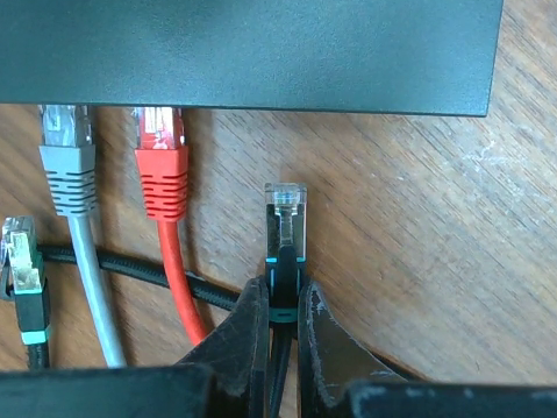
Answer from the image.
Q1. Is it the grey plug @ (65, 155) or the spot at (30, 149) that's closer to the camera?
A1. The grey plug @ (65, 155) is closer to the camera.

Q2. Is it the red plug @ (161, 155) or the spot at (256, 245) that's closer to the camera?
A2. The red plug @ (161, 155) is closer to the camera.

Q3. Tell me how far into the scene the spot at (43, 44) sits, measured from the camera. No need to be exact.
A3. 12 cm from the camera.

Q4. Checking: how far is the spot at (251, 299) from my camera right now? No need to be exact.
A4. Approximately 12 cm.

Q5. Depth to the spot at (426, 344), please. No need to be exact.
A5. The camera is 15 cm from the spot at (426, 344).

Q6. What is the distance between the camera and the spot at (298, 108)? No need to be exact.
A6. The camera is 11 cm from the spot at (298, 108).

